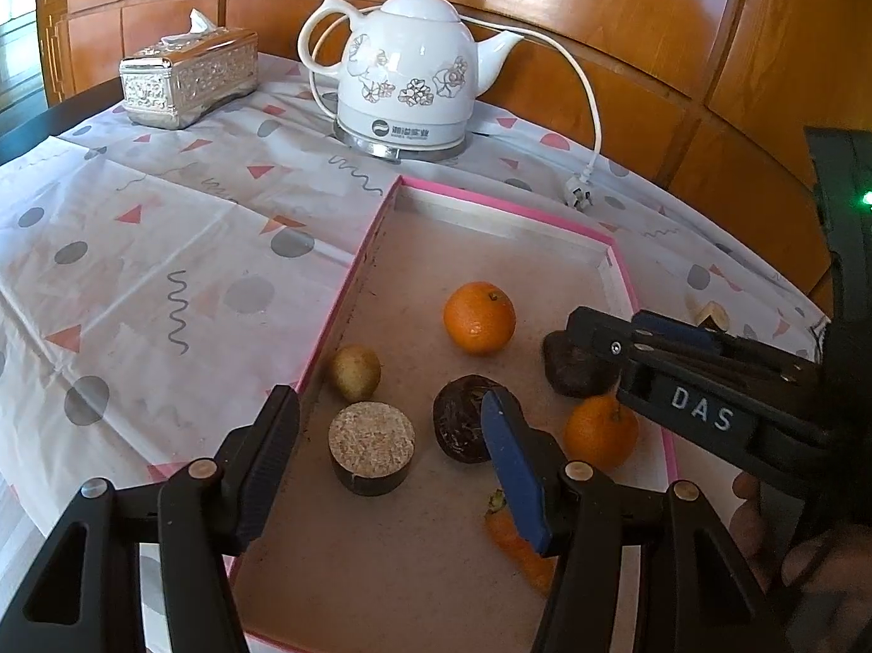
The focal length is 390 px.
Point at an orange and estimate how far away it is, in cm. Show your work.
Pixel: (478, 316)
Edge pixels: (454, 292), (506, 344)
Apparent size = √((506 - 454)² + (344 - 292)²) = 74 px
Actual size ≈ 4.0 cm
Distance = focal length × actual size / apparent size = 390 × 4.0 / 74 = 21.1 cm
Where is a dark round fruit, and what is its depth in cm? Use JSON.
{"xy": [456, 404], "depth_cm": 16.5}
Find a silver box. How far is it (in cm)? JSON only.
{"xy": [172, 82], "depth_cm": 34.9}
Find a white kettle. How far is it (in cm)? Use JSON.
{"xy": [411, 70], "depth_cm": 32.0}
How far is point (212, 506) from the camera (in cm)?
6.4
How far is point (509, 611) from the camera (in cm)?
11.7
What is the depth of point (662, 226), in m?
0.388
